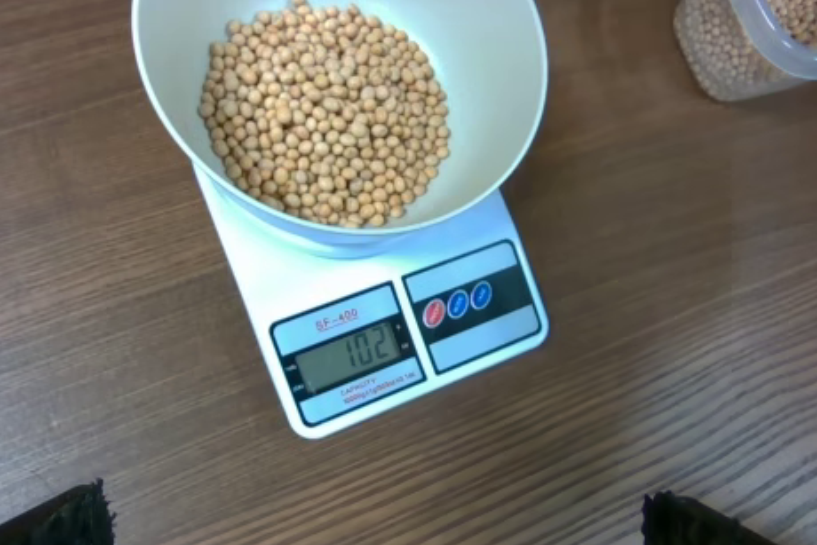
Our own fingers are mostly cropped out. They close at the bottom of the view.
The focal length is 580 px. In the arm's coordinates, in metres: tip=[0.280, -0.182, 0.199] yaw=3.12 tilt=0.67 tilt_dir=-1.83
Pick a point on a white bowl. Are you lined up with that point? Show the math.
White bowl: pixel (480, 34)
Going straight down, the gripper lands at: (314, 459)
Error right in the picture ≈ 0.068 m
Error up in the picture ≈ 0.203 m
Picture right, in the arm's axes = (cos(yaw), sin(yaw)) = (cos(3.12), sin(3.12)) = (-1.000, 0.022)
Picture up, in the arm's axes = (-sin(yaw), cos(yaw)) = (-0.022, -1.000)
Move = error right * picture right + error up * picture up = 0.068 * (-1.000, 0.022) + 0.203 * (-0.022, -1.000) = (-0.072, -0.202) m
Target = tip + move = (0.280, -0.182) + (-0.072, -0.202) = (0.208, -0.384) m
Length of the move = sqrt((-0.072)^2 + (-0.202)^2) = 0.214 m
Lined up (within 0.02 m)? 0.214 >= 0.02, so no
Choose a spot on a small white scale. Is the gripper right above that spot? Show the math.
Small white scale: pixel (380, 325)
Going straight down, the gripper lands at: (314, 459)
Error right in the picture ≈ 0.031 m
Error up in the picture ≈ 0.069 m
Picture right, in the arm's axes = (cos(yaw), sin(yaw)) = (cos(3.12), sin(3.12)) = (-1.000, 0.022)
Picture up, in the arm's axes = (-sin(yaw), cos(yaw)) = (-0.022, -1.000)
Move = error right * picture right + error up * picture up = 0.031 * (-1.000, 0.022) + 0.069 * (-0.022, -1.000) = (-0.033, -0.068) m
Target = tip + move = (0.280, -0.182) + (-0.033, -0.068) = (0.247, -0.250) m
Length of the move = sqrt((-0.033)^2 + (-0.068)^2) = 0.076 m
Lined up (within 0.02 m)? 0.076 >= 0.02, so no
